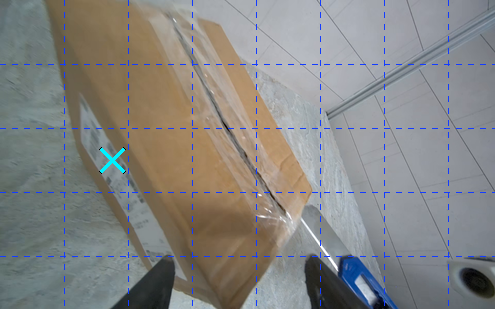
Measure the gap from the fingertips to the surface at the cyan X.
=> Approximately 0.100 metres
